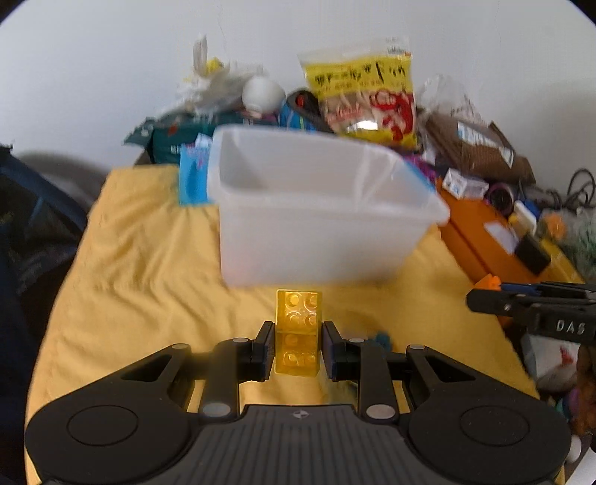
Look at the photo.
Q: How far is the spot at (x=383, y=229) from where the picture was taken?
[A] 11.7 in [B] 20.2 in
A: A
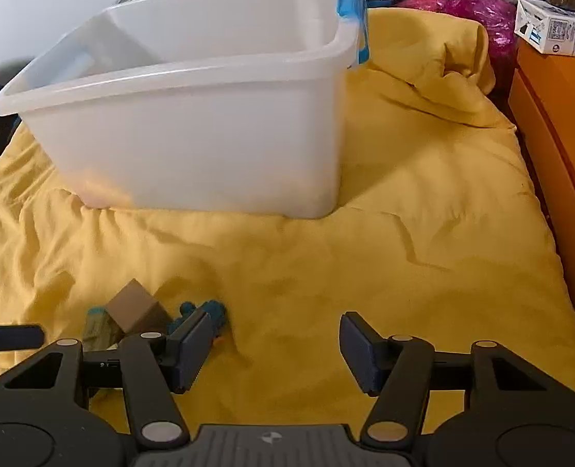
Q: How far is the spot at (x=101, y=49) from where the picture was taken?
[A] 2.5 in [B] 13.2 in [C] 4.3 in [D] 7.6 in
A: B
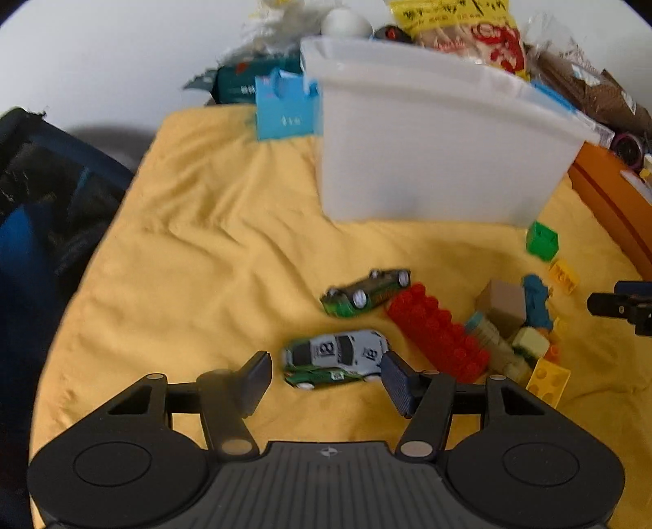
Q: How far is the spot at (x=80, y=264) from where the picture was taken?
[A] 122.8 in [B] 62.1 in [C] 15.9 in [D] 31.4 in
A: C
